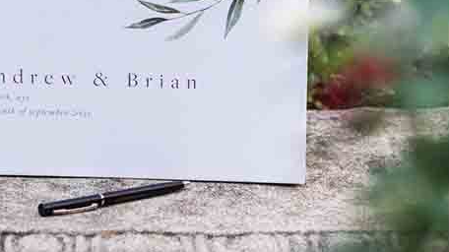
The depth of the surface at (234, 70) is 1.53 meters.
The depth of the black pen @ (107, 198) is 1.51 meters.
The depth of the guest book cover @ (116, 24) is 1.52 meters.
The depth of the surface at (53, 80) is 1.53 meters.
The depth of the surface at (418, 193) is 0.96 meters.
